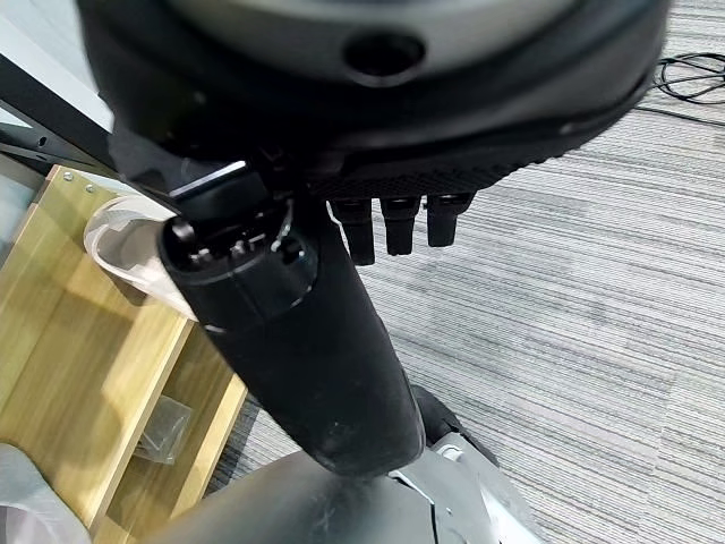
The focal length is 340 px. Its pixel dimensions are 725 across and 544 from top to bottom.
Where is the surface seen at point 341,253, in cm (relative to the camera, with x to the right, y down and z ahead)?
(-0.4, -0.6, 7.2)

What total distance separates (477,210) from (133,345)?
57.0 cm

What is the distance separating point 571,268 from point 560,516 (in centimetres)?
35.4

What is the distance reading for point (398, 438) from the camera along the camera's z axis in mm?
92

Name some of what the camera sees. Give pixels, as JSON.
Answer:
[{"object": "grey carpet", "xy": [590, 282]}]

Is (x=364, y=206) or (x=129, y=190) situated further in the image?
(x=129, y=190)

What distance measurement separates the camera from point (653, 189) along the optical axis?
55.0 centimetres

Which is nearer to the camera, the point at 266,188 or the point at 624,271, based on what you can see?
the point at 266,188

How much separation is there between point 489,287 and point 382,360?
0.537 meters

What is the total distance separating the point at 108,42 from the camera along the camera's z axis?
4.2cm

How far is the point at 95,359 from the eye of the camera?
0.427m

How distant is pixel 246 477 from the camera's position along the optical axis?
9.6cm

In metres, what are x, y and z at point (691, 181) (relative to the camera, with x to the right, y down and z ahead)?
(0.519, -0.161, 0.536)

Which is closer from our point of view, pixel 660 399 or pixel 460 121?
pixel 460 121

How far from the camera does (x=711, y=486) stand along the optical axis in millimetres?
423

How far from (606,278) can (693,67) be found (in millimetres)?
421

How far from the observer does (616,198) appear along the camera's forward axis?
1.846ft

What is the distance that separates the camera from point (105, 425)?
397mm
